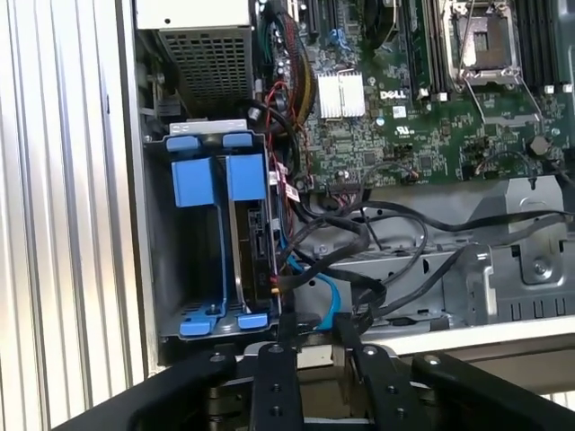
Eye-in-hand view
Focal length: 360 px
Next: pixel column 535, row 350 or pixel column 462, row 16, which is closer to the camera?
Pixel column 535, row 350.

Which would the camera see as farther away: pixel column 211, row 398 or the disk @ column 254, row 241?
The disk @ column 254, row 241.

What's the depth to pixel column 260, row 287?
~8.1 inches.

